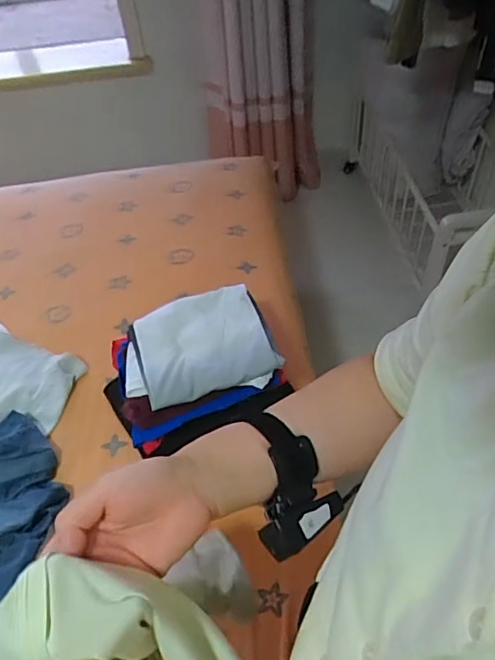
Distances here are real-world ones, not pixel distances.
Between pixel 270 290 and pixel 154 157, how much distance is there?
5.173ft

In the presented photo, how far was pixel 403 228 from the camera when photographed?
68.78 inches

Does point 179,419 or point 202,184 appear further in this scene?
point 202,184

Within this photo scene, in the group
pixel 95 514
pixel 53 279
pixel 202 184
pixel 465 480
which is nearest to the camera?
pixel 465 480

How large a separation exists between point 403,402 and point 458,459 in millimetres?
161

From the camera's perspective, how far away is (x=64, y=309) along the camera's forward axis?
3.975ft

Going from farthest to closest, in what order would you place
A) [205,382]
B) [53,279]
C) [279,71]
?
[279,71]
[53,279]
[205,382]

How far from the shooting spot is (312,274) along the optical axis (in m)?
1.806

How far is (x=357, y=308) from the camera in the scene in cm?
179.1

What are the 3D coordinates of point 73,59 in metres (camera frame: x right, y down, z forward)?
(-0.646, -1.006, 1.977)

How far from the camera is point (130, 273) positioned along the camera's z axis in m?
1.253

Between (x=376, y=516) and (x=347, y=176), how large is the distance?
194.4 cm

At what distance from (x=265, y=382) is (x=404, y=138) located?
121.7cm

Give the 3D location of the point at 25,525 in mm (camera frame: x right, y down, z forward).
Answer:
(-346, 305, 836)

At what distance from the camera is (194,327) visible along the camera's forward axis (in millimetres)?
955

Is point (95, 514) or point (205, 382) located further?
point (205, 382)

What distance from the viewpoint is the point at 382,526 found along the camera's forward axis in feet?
0.944

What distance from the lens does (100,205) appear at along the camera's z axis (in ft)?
4.556

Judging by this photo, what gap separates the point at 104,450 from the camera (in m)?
0.973

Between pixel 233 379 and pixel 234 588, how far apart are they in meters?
0.344

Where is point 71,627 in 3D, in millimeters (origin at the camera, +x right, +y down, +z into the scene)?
(-100, 170, 305)

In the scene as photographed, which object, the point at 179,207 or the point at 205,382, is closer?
the point at 205,382

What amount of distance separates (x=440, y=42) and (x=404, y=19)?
262mm
